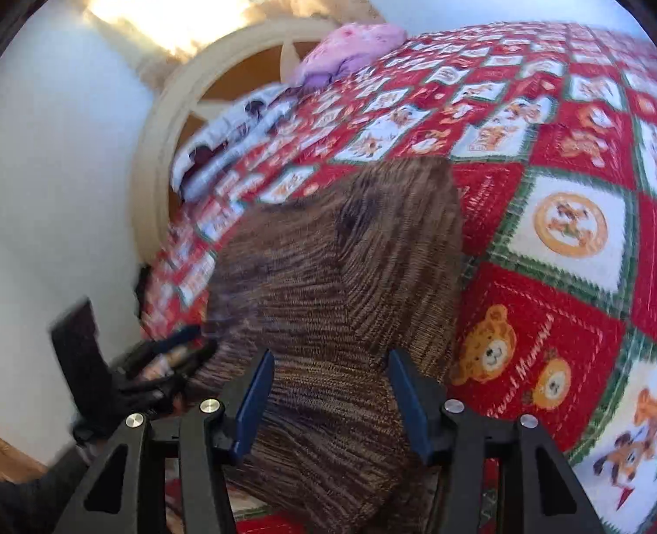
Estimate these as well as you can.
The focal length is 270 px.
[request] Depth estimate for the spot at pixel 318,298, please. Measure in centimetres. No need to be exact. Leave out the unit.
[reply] 14
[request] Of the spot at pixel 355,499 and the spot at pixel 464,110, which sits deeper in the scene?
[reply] spot at pixel 464,110
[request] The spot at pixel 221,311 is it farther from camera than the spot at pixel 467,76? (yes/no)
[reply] No.
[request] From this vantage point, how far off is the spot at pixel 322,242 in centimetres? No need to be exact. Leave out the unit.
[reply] 16
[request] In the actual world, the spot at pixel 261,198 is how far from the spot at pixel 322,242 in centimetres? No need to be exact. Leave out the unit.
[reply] 27
